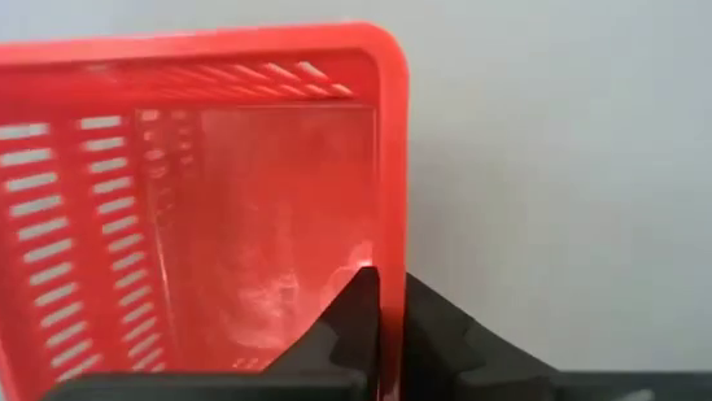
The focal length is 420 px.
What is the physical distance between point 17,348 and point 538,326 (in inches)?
9.18

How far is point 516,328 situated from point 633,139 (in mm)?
114

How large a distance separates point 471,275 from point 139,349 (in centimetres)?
15.7

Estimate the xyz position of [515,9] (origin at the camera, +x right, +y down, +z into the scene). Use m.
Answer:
(0.069, -0.083, 0.186)

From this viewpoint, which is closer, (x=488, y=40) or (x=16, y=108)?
(x=16, y=108)

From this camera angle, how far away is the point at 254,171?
0.174m

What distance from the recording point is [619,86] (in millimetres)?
202

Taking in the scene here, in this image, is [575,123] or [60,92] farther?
[575,123]

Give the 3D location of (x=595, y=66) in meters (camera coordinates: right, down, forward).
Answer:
(0.111, -0.062, 0.198)

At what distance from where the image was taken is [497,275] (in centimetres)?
22.0

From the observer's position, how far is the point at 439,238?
209mm

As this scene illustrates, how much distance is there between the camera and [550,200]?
8.38 inches

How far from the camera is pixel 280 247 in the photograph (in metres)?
0.180

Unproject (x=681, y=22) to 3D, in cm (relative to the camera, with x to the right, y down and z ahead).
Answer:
(15.0, -8.2, 19.9)

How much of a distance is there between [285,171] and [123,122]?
64 mm

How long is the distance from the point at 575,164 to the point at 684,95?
6.2 centimetres

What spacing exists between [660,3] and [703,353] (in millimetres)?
205

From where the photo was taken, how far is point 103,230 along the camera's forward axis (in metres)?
0.150

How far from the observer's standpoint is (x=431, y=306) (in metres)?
0.080

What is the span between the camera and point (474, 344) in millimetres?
66
